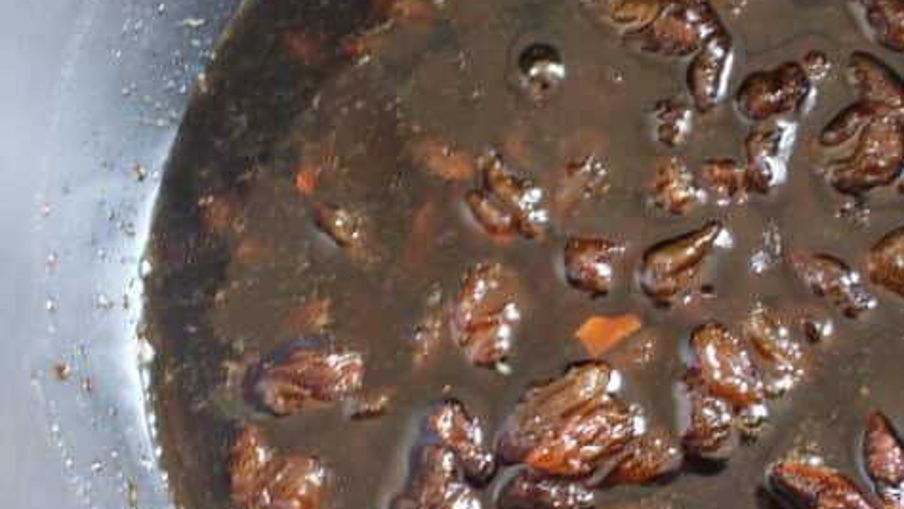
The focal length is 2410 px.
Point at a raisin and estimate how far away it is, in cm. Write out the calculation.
Position in the image: (569, 424)
Edge pixels: (500, 452), (626, 403)
Span in the image = √((626 − 500)² + (452 − 403)²) = 135 px
Physical span ≈ 1.6 cm
Depth = focal length × physical span ÷ span in the image = 2410 × 1.6 ÷ 135 = 28.6 cm
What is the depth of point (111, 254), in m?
0.298
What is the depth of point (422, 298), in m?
0.293
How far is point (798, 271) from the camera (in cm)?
28.9
